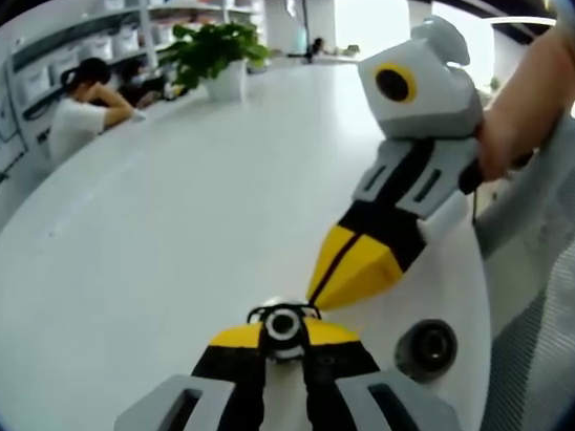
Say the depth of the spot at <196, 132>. 42.8 cm.
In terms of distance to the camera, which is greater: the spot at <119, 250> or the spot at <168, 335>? The spot at <119, 250>.
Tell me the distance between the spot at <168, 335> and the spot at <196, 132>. 41.4 cm.
